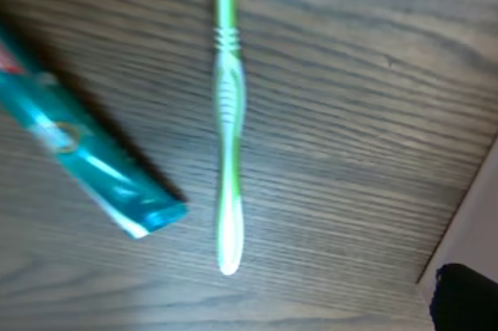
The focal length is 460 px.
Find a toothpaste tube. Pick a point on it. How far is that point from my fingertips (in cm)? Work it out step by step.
Where the fingertips would meet: at (208, 279), depth: about 9.5 cm
Toothpaste tube: at (142, 206), depth: about 21.2 cm
Forward = object depth - fingertip depth = 21.2 - 9.5 = 11.7 cm
Right of the fingertips: about -3.2 cm
Down from the fingertips: about 0.8 cm
Straight-line distance = sqrt(forward^2 + right^2 + down^2) = sqrt(11.7^2 + (-3.2)^2 + 0.8^2) = 12.2 cm
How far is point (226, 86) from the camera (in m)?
0.186
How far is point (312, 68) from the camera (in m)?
0.193
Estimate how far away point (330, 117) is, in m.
0.202
